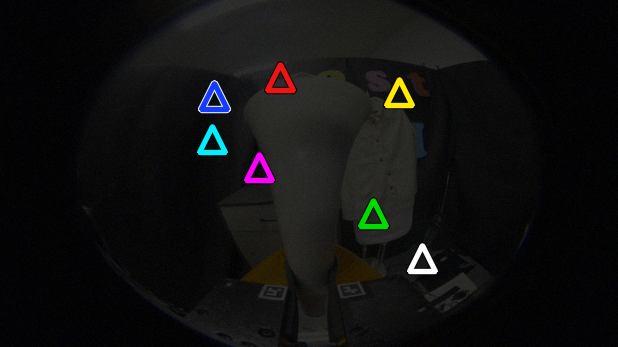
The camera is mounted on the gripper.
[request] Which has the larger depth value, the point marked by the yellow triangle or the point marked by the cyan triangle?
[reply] point marked by the yellow triangle
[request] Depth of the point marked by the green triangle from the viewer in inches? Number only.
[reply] 27
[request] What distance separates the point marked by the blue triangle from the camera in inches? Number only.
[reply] 26
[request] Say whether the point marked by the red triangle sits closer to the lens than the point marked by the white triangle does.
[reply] yes
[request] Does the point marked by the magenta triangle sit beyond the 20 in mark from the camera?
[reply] yes
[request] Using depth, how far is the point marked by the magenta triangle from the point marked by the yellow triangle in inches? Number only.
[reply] 46
